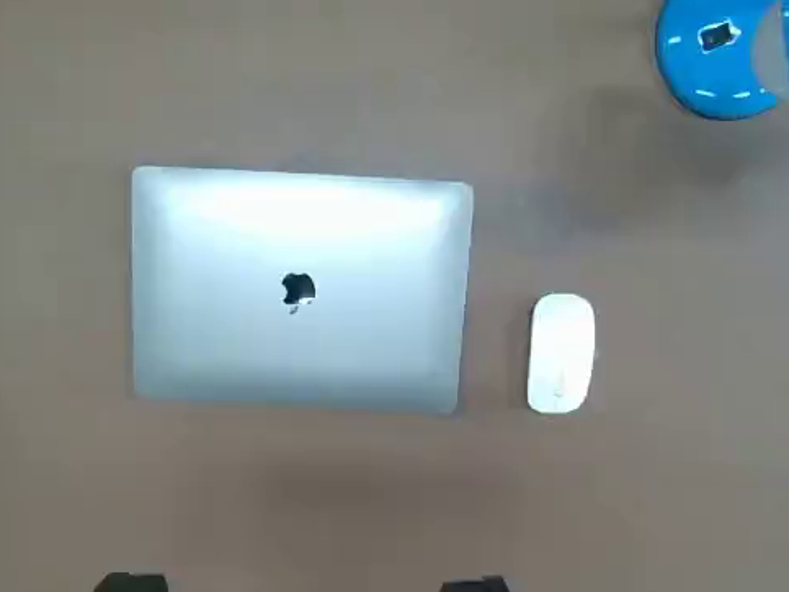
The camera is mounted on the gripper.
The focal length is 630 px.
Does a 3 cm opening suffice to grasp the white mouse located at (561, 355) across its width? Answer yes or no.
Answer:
No
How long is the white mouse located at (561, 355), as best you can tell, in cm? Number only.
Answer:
11
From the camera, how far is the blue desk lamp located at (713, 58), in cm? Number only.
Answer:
54
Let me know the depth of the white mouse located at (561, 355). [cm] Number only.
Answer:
59
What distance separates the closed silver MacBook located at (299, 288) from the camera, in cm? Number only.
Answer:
57
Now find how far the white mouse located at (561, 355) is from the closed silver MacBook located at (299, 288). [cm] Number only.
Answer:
25
